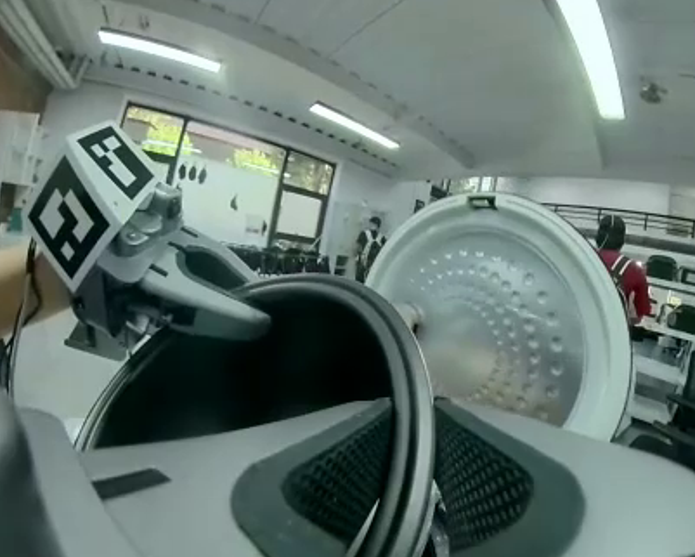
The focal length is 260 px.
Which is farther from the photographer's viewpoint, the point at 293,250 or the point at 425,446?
the point at 293,250

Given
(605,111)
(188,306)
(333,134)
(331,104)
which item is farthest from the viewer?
(333,134)

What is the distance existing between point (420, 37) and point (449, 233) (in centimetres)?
228.6

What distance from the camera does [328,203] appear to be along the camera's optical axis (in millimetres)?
4770

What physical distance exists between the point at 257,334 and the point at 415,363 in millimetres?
124

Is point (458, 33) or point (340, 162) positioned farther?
point (340, 162)

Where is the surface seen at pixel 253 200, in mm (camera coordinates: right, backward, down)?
(-1561, -4248, -1250)

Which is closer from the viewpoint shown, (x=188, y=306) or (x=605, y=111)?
(x=188, y=306)

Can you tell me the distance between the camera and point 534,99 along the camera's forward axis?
1708mm

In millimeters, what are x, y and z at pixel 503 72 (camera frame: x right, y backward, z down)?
(1198, -1556, -1755)

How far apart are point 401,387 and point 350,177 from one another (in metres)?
5.013

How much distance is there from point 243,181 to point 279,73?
76.75 inches

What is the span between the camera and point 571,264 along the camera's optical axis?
12.9cm

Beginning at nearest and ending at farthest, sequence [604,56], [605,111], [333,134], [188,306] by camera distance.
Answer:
[188,306], [604,56], [605,111], [333,134]

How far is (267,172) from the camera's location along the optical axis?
13.853 feet

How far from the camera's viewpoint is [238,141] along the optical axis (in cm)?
385.6

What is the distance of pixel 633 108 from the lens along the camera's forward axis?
3.659ft

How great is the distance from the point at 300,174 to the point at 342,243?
1437mm

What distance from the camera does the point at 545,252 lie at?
14.7 cm

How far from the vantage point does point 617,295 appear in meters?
0.099

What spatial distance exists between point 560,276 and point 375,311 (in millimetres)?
130

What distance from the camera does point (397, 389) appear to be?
105 millimetres

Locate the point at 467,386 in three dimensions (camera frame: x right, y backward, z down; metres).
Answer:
(0.098, -0.198, 0.094)
